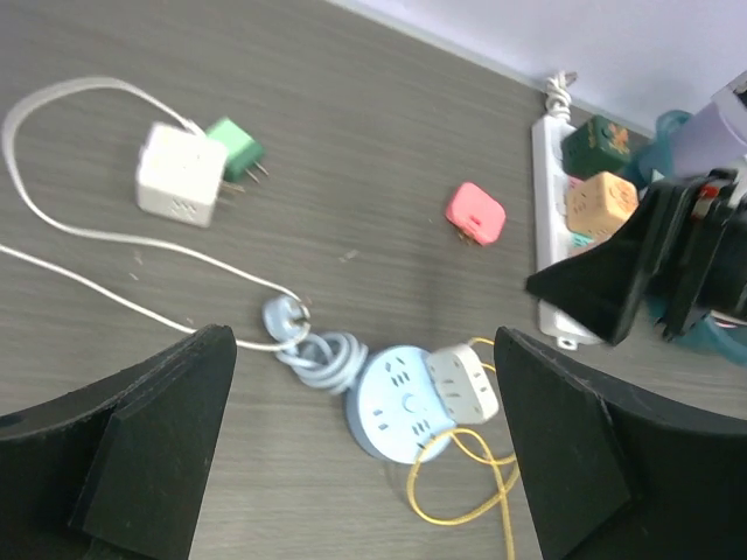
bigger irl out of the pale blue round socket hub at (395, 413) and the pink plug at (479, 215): the pale blue round socket hub
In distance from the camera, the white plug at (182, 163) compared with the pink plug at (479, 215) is closer.
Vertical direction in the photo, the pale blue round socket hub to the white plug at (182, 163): up.
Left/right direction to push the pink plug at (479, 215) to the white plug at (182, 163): left.
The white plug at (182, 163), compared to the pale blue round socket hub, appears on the left side in the image.
